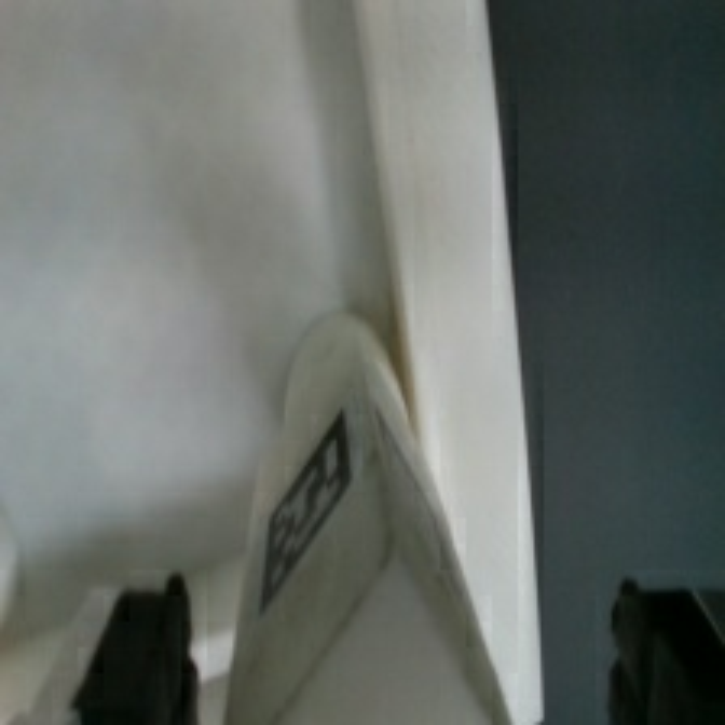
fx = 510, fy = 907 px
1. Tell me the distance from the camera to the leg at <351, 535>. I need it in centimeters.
The camera is 7.3 cm from the leg at <351, 535>.
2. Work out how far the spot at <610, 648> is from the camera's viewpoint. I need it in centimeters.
Roughly 17.7 cm from the viewpoint.
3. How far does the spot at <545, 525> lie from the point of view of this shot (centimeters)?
About 16.8 cm from the camera.
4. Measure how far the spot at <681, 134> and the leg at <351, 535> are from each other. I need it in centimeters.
I'd say 13.6 cm.
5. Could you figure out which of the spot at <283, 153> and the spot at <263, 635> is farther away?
The spot at <283, 153> is deeper.
